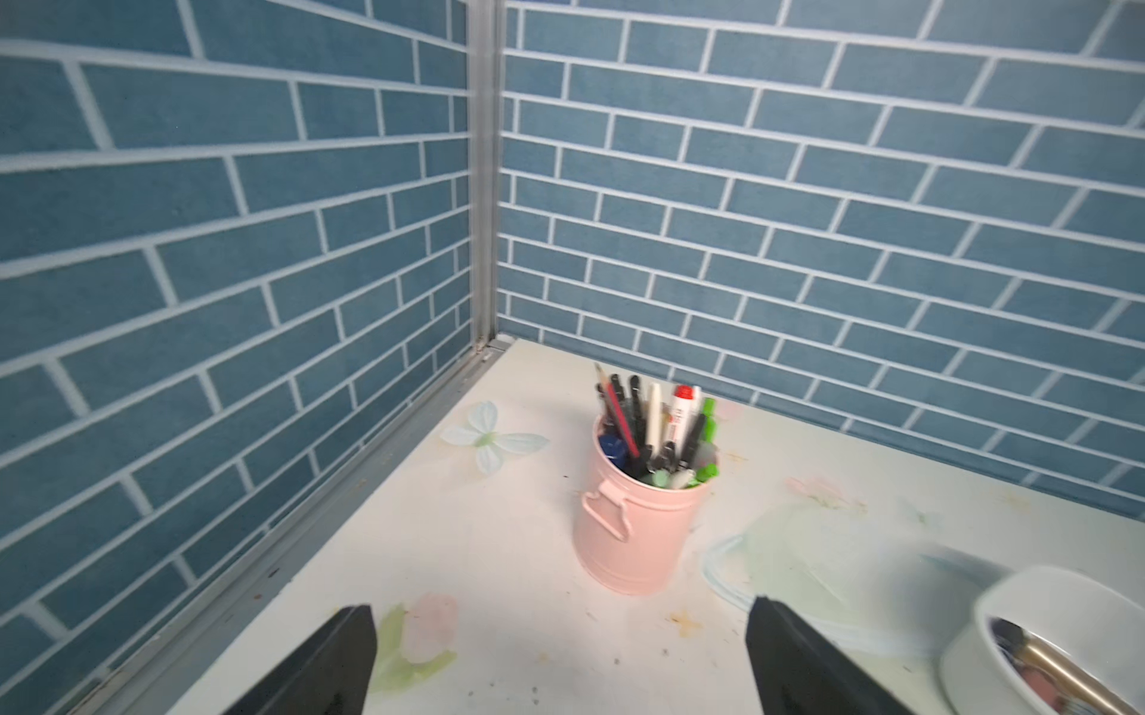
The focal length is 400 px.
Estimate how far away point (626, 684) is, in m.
0.268
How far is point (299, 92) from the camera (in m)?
0.309
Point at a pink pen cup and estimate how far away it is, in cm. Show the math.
Pixel: (634, 519)
Endpoints: (582, 494), (685, 540)
Span in pixels = √((685 - 582)² + (540 - 494)²) = 113 px
Real span ≈ 8.0 cm
Depth = focal length · real span / span in pixels = 400 · 8.0 / 113 = 28.3 cm
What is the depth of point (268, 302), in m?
0.330
